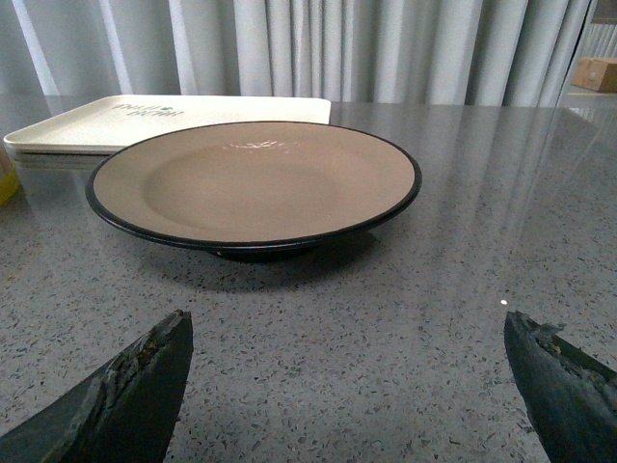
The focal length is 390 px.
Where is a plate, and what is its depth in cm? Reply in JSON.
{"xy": [238, 188], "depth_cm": 30.8}
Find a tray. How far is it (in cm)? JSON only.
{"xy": [108, 124], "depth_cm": 53.3}
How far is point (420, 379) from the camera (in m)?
0.172
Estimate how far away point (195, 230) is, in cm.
20.5
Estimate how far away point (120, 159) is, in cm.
27.7
